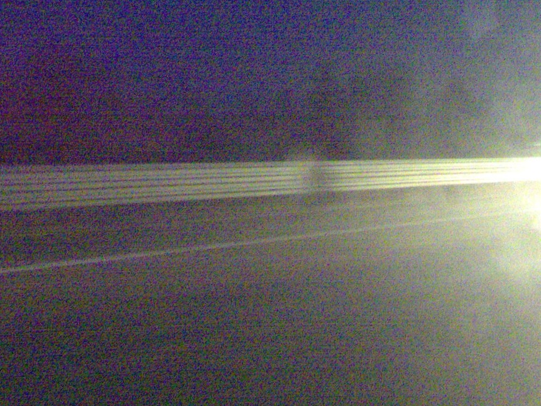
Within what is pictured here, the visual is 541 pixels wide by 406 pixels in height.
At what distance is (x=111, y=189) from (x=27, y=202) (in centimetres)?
136

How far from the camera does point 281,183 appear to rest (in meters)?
13.4

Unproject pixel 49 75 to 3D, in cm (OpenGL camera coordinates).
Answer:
(-2659, 1517, -7511)

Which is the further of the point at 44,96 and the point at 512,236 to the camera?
the point at 44,96

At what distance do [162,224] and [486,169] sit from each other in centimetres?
1024

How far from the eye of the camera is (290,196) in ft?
49.5

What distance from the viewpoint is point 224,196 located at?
12.7 metres

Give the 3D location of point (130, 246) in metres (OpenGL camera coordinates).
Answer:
(-2.57, -0.76, -11.67)

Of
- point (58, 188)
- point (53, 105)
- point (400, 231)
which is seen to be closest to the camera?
point (400, 231)

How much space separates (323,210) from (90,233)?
503 centimetres

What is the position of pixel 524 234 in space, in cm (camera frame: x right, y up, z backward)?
(420, -53, -920)

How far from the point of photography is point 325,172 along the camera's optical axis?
1383cm

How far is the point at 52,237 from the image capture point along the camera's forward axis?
10.7m

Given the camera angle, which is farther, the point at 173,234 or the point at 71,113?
the point at 71,113

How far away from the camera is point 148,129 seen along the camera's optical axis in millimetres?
69250

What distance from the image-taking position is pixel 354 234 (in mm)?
9673

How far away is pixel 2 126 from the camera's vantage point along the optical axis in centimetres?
7225

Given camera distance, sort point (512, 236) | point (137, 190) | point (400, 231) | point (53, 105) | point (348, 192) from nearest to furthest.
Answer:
1. point (512, 236)
2. point (400, 231)
3. point (137, 190)
4. point (348, 192)
5. point (53, 105)

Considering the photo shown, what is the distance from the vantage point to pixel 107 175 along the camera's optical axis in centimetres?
1140

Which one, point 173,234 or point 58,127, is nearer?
point 173,234

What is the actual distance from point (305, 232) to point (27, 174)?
4861 millimetres

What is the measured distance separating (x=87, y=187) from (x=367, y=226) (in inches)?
202

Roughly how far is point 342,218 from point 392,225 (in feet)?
4.34
